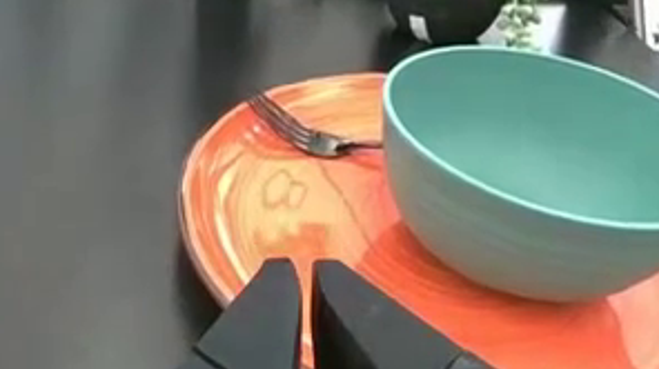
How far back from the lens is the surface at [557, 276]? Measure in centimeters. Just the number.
29.3
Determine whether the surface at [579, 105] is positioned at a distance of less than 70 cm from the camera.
yes
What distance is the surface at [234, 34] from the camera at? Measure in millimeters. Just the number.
541
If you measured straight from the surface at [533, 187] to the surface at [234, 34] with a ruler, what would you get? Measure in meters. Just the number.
0.261
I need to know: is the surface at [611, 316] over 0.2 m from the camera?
yes
